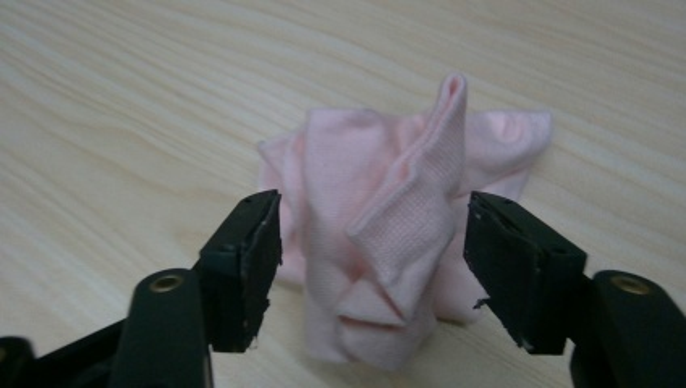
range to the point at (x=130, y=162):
158 millimeters.
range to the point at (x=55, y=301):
140 millimeters.
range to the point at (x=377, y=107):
158 millimeters.
